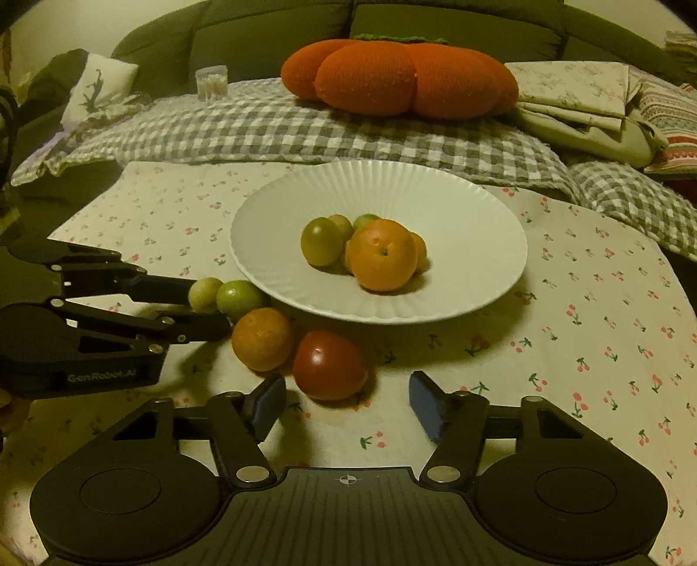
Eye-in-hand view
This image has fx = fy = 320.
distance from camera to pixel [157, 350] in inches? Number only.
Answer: 5.0
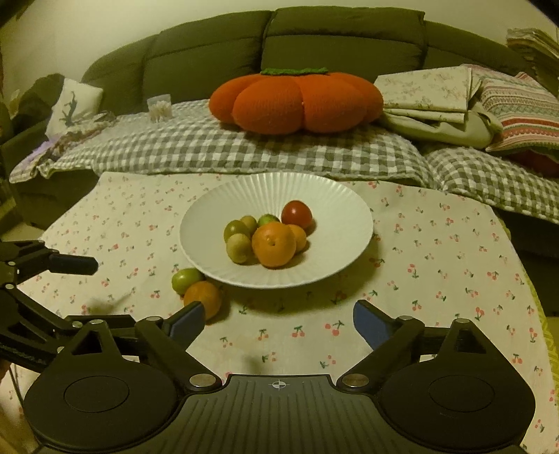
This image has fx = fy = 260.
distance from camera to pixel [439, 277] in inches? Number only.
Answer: 9.6
